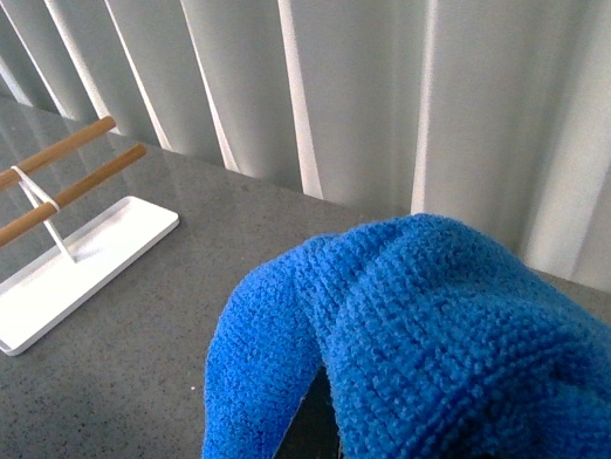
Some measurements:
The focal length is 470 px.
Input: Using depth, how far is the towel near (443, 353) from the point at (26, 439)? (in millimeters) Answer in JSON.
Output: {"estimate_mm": 467}
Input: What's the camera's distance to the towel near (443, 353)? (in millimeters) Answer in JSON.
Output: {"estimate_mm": 64}
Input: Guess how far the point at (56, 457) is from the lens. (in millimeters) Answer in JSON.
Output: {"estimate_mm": 389}
